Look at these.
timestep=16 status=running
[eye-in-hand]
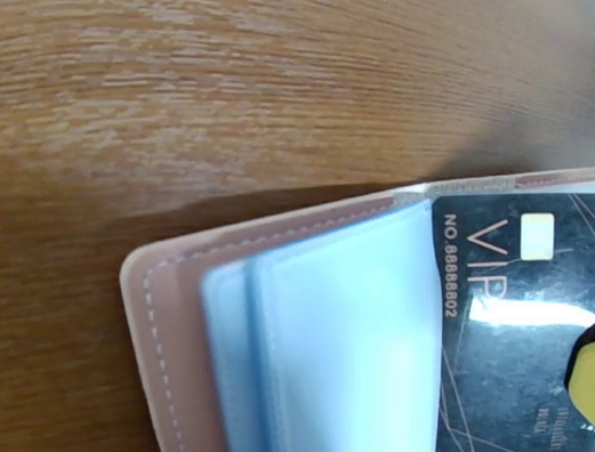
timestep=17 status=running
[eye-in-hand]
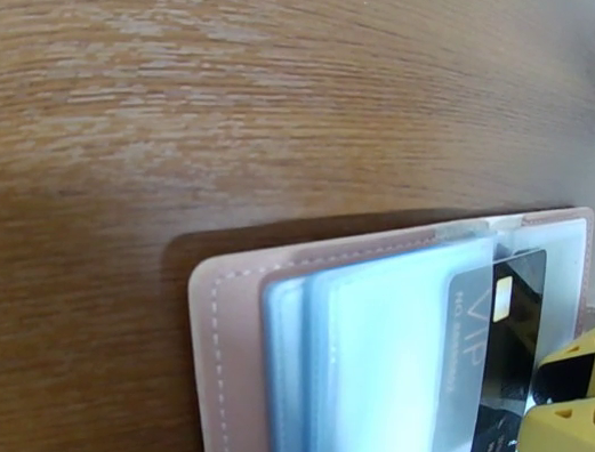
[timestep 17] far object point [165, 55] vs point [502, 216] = point [502, 216]
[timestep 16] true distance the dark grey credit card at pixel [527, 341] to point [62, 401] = 101 mm
